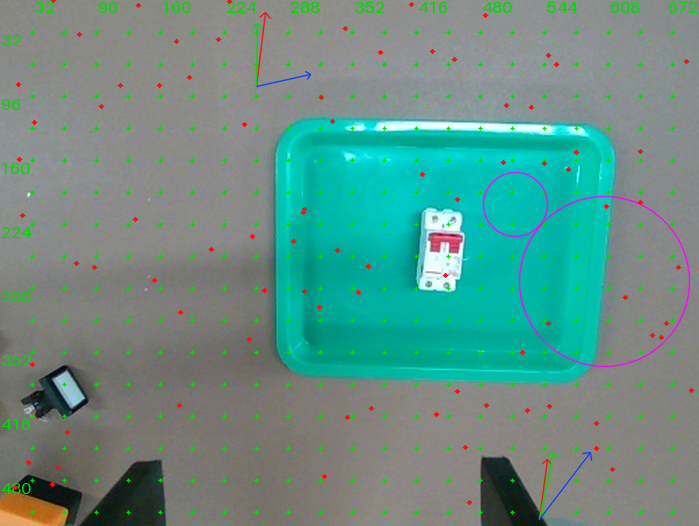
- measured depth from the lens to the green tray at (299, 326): 0.57 meters
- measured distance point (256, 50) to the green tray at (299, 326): 0.28 meters
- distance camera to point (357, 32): 0.53 meters
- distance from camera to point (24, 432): 0.62 meters
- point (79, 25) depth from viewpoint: 0.55 meters
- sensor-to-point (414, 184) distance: 0.55 meters
